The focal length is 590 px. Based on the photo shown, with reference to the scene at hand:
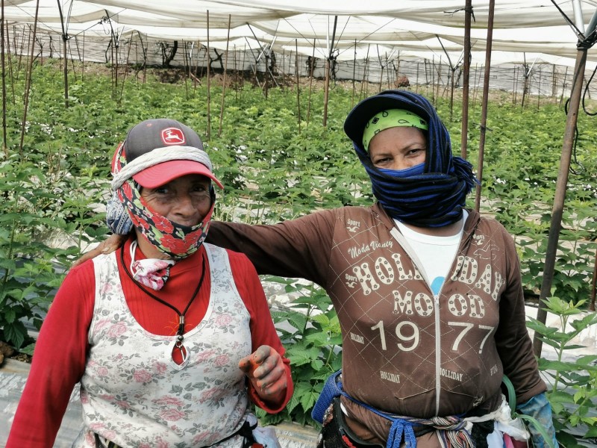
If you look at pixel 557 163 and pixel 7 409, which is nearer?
pixel 7 409

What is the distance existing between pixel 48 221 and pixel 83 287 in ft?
6.58

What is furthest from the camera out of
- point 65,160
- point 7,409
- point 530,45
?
point 530,45

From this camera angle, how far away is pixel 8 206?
3.46m

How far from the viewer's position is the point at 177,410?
4.03ft

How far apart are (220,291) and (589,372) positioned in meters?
1.50

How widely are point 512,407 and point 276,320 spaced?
1.34 m

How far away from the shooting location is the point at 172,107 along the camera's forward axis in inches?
404

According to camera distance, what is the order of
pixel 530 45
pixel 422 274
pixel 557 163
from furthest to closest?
pixel 530 45 → pixel 557 163 → pixel 422 274

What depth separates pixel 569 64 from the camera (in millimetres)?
13875

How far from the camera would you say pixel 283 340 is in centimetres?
278

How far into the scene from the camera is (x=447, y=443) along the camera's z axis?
4.76ft

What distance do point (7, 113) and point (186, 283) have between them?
23.0ft

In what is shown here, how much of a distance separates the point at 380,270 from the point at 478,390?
1.27ft

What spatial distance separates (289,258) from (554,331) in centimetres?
109

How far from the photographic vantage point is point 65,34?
9.94 m

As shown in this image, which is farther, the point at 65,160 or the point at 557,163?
the point at 557,163

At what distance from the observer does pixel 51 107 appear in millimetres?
8289

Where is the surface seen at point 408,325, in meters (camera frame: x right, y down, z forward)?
(0.27, 0.25, 1.46)

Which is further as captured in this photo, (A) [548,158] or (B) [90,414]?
(A) [548,158]

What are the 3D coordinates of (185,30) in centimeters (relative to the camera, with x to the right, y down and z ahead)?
(-256, -438, 1338)

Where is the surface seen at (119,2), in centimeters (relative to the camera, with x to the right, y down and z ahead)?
(-245, -304, 812)

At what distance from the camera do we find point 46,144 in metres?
5.41
